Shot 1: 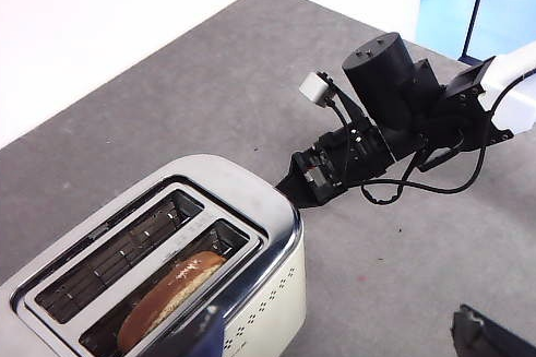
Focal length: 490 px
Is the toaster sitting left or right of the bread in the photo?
left

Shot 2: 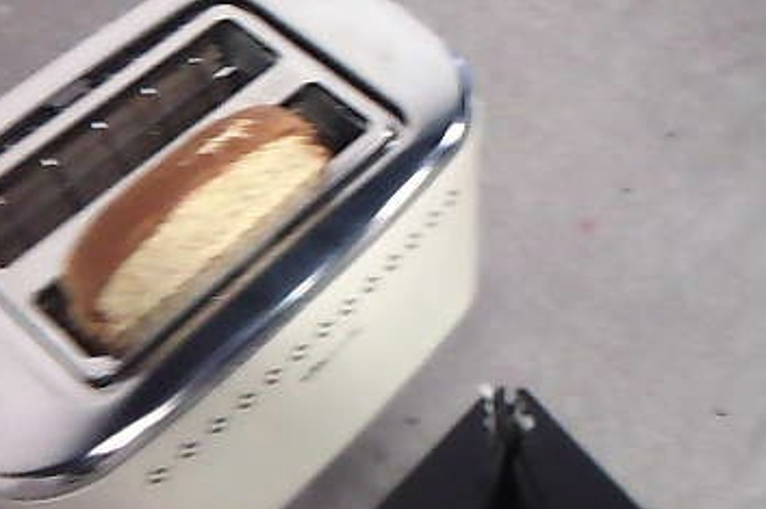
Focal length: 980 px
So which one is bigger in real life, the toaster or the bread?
the toaster

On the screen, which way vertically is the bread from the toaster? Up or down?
up

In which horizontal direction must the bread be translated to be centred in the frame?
right

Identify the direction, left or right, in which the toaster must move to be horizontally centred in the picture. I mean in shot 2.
right

